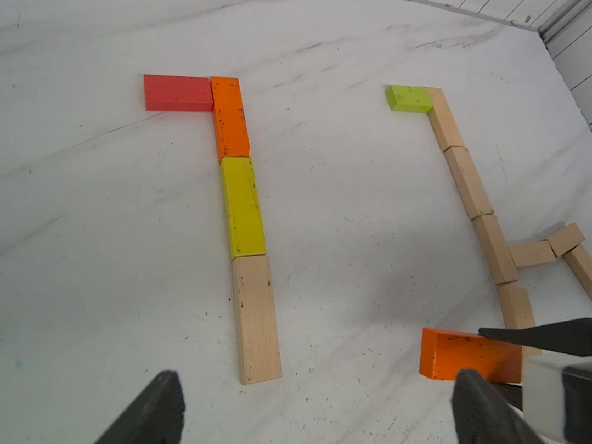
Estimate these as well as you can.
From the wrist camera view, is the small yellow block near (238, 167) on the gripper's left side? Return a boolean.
true
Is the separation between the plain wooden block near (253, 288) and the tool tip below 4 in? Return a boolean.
false
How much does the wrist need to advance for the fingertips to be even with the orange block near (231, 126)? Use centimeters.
27.4
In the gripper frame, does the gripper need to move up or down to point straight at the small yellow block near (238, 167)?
down
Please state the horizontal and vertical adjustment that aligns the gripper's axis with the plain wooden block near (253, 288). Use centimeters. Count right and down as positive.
[-4.5, 12.2]
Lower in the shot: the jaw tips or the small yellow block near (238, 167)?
the jaw tips
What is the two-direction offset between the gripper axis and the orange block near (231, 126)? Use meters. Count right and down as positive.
[-0.075, 0.031]
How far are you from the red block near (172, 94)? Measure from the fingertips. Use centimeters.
30.6
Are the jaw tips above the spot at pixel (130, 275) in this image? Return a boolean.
false
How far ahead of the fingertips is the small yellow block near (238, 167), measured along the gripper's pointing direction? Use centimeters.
24.3
